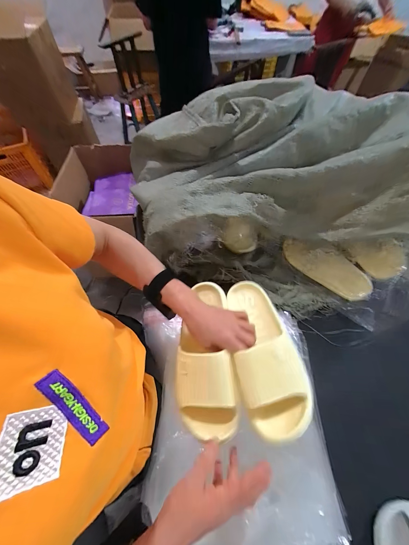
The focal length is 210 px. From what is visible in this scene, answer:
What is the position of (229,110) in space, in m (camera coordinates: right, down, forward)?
(0.056, -0.358, 0.469)

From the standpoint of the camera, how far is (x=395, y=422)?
17.29 inches

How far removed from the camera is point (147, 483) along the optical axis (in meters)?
0.374

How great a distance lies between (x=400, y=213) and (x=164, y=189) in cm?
53.3

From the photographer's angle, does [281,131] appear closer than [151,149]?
Yes

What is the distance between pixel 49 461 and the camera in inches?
5.30

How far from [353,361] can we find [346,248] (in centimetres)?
26.9

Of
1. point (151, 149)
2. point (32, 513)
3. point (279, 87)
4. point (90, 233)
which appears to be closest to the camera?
point (32, 513)

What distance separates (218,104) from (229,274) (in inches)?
16.20

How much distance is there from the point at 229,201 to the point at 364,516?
644mm

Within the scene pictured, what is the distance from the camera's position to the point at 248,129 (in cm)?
48.1

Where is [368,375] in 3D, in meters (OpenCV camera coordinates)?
(0.373, 0.235, 0.484)

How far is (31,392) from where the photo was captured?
0.447 ft

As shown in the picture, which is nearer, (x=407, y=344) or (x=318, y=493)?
(x=318, y=493)

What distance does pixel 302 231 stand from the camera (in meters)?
0.525

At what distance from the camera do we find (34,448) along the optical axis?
132 mm

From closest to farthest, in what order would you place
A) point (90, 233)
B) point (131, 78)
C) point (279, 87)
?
1. point (90, 233)
2. point (279, 87)
3. point (131, 78)

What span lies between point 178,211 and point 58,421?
1.313ft

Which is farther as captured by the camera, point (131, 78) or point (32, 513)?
point (131, 78)

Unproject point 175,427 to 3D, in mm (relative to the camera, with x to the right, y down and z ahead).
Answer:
(-56, 299, 409)

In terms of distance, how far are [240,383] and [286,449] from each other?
207 mm

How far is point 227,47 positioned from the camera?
132.4 centimetres

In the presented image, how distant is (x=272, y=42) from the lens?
1.276 m
